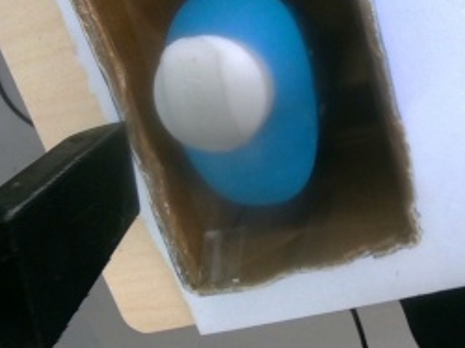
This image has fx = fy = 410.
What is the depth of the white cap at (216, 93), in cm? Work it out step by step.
Physical span ~ 3.2 cm
Edge pixels: (155, 93), (272, 93)
Span in the image = 272 - 155 = 117 px
Distance = focal length * physical span / span in the image = 410 * 3.2 / 117 = 11.2 cm
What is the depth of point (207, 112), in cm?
10.7
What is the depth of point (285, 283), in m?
0.342
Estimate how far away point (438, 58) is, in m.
0.282
